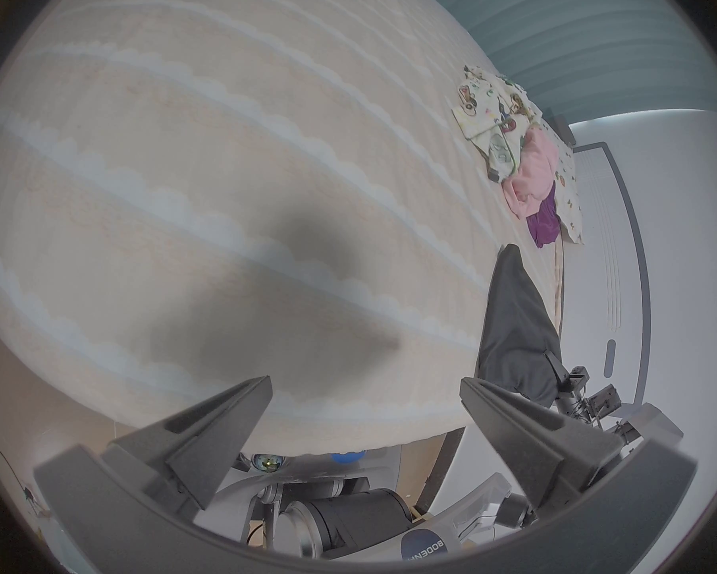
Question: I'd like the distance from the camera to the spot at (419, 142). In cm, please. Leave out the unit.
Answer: 17

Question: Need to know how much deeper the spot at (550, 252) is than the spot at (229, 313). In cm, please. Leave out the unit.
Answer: 52

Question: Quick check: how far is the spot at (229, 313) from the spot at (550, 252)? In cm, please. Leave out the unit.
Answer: 98

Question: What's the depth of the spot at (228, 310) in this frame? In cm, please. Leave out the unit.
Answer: 9

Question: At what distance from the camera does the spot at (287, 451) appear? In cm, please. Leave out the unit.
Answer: 11

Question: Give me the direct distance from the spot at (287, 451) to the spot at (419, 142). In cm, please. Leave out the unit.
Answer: 28

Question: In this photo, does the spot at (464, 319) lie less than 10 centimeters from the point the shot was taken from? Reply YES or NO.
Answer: NO

